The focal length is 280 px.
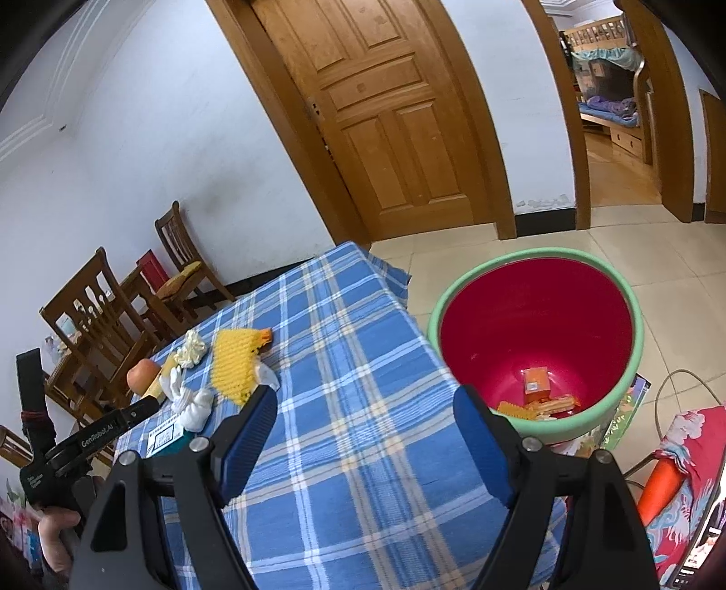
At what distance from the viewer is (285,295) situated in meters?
0.45

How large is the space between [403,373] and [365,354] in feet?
0.17

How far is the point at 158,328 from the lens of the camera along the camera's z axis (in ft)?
5.25

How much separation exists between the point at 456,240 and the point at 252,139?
4.029 feet

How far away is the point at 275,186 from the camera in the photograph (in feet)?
4.46

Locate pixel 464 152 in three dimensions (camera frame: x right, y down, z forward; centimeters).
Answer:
(52.0, -83.7, 118.8)

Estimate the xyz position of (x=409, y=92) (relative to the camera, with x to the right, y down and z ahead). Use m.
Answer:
(0.229, -1.104, 1.037)

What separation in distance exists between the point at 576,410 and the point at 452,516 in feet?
1.12

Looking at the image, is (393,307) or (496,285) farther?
(496,285)

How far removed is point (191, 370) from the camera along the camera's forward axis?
39.7 cm

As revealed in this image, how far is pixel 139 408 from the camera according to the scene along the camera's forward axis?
18.3 centimetres

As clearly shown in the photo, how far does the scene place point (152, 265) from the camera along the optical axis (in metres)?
1.82

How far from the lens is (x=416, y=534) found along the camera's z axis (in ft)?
0.44

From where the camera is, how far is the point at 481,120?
2.887 feet

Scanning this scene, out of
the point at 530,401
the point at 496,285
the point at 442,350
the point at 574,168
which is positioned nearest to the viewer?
the point at 442,350

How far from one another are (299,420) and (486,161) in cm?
125.1

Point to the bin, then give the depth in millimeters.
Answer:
(535,336), 378 millimeters

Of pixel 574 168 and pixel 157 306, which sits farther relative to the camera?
pixel 157 306
